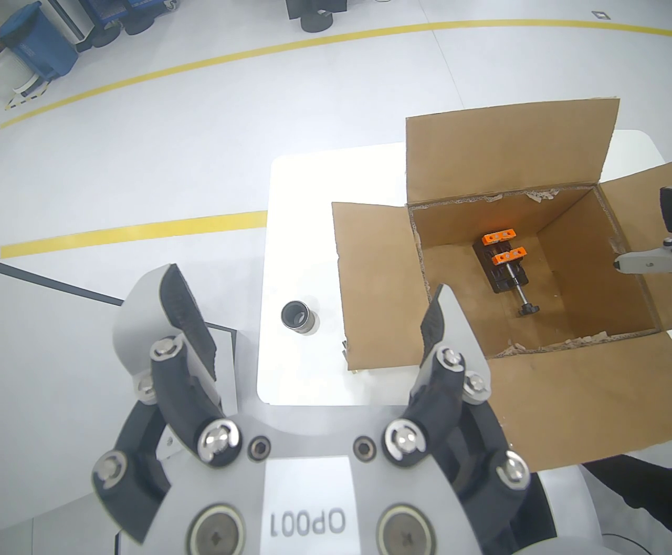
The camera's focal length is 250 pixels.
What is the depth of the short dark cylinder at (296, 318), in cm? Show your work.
Actual size ≈ 4.8 cm
Edge pixels: (288, 327), (307, 307)
Size in the image = √((307 - 288)² + (327 - 307)²) = 28 px
Distance from the camera = focal length · actual size / size in the image = 250 · 4.8 / 28 = 42.9 cm
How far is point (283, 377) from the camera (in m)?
0.479
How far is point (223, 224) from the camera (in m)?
1.332
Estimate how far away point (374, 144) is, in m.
1.410
